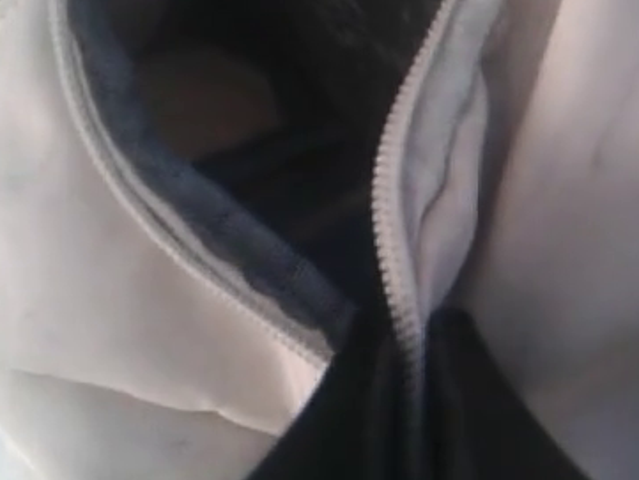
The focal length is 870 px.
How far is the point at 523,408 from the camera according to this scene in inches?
3.56

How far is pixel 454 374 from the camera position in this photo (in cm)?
9.7

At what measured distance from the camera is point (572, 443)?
0.18 m

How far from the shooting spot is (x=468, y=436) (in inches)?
3.37

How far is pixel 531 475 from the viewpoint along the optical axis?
0.258 feet

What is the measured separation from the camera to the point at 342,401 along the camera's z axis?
0.306ft
